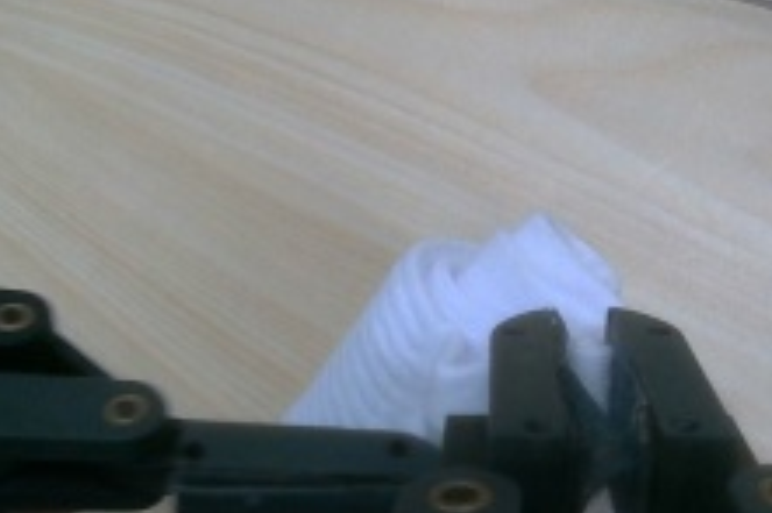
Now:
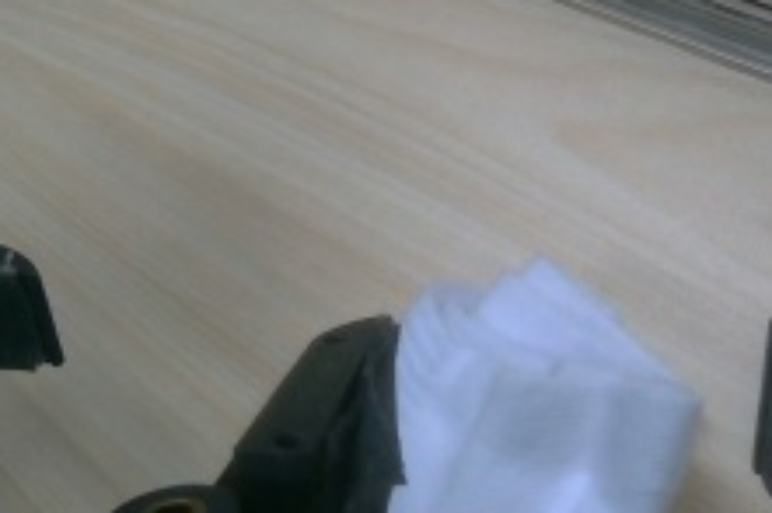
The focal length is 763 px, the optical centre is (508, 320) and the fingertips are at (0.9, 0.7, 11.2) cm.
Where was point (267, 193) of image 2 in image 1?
[239, 171]
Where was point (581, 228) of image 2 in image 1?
[556, 180]
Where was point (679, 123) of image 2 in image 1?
[656, 58]
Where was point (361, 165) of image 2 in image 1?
[329, 134]
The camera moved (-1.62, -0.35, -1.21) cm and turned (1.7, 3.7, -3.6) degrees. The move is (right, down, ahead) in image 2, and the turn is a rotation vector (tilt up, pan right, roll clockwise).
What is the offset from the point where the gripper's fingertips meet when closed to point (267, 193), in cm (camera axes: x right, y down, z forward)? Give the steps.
Match in image 1: (239, 171)
Lens distortion: small
With the camera's turn undone = (239, 171) rotated by (-1.7, -3.7, 3.6) degrees = (193, 173)
Shift in x = 193 - 267 = -74 px
Pixels from centre = 193 - 508 = -315 px
Depth = (focal length × move right - pixels from centre × move ahead) / shift = (763 × (-1.62) - (-315) × (-1.21)) / (-74) = (-1236.06 - 381.15) / (-74) = -1617.21 / (-74) = 21.9 cm
Right of the camera = (x - centre x) × depth / focal length = (267 - 508) × 21.9 / 763 = -6.9 cm
Down from the camera = (y - centre y) × depth / focal length = (193 - 320) × 21.9 / 763 = -3.6 cm
Offset = (right, down, depth) - fingertips = (-6.9, -3.6, 21.9) - (0.9, 0.7, 11.2) = (-7.8, -4.3, 10.7) cm
If I closed now, would that point be between the fingertips? no
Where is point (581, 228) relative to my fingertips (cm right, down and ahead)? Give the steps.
Match in image 1: (556, 180)
Lens distortion: small
With the camera's turn undone = (556, 180) rotated by (-1.7, -3.7, 3.6) degrees = (514, 205)
Shift in x = 514 - 581 = -67 px
Pixels from centre = 514 - 508 = 6 px
Depth = (focal length × move right - pixels from centre × move ahead) / shift = (763 × (-1.62) - 6 × (-1.21)) / (-67) = (-1236.06 - (-7.26)) / (-67) = -1228.8 / (-67) = 18.3 cm
Right of the camera = (x - centre x) × depth / focal length = (581 - 508) × 18.3 / 763 = 1.8 cm
Down from the camera = (y - centre y) × depth / focal length = (228 - 320) × 18.3 / 763 = -2.2 cm
Offset = (right, down, depth) - fingertips = (1.8, -2.2, 18.3) - (0.9, 0.7, 11.2) = (0.9, -2.9, 7.1) cm
If I closed now, would that point be between the fingertips? no
